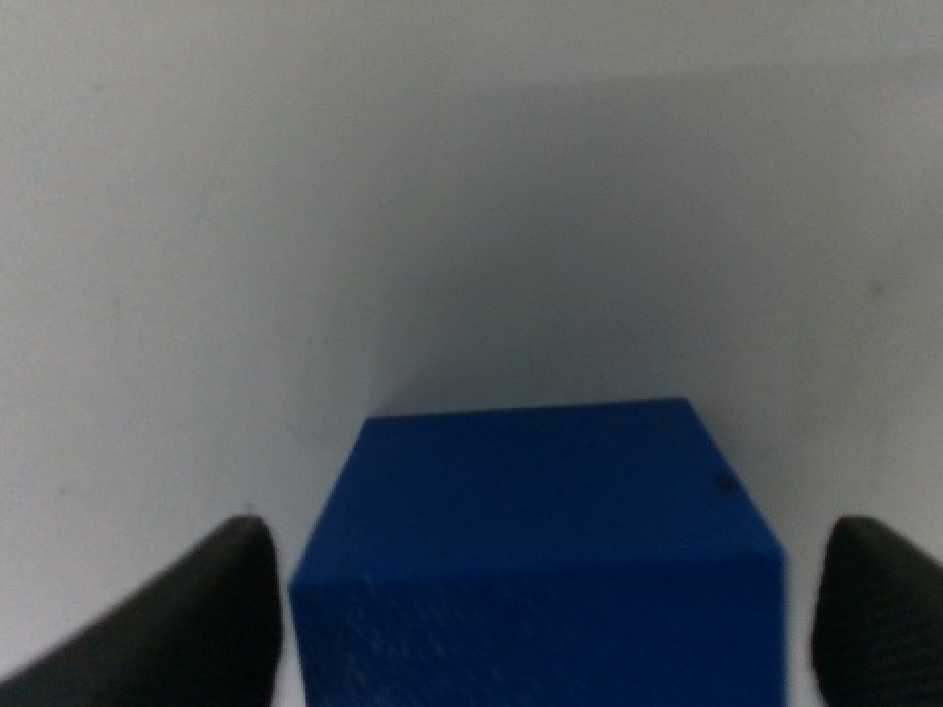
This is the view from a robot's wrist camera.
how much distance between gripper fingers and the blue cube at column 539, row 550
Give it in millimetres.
18mm.
